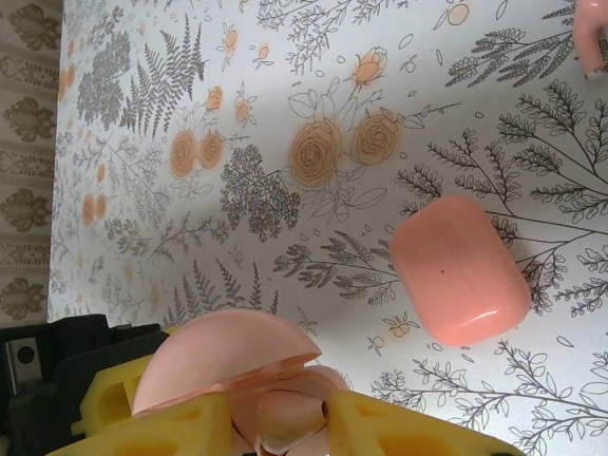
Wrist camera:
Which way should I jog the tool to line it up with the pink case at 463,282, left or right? Right.
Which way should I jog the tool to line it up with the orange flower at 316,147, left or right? Right.
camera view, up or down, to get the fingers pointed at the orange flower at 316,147 Up.
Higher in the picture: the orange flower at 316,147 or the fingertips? The orange flower at 316,147.
